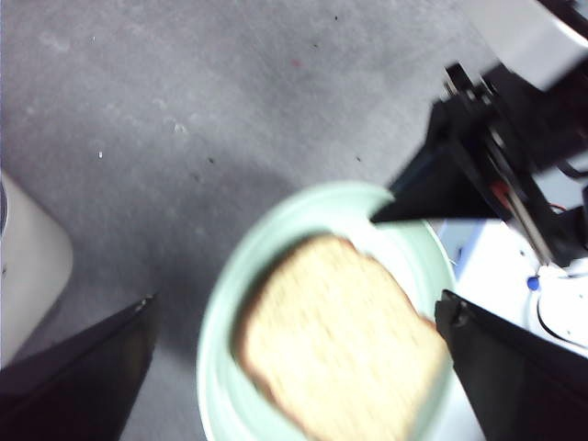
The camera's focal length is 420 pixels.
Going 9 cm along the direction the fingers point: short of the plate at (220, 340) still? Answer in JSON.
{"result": false}
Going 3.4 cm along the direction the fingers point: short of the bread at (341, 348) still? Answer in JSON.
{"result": true}
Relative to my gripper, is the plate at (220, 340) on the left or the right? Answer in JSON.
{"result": "left"}
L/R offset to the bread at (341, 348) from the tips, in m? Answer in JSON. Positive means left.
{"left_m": -0.022}
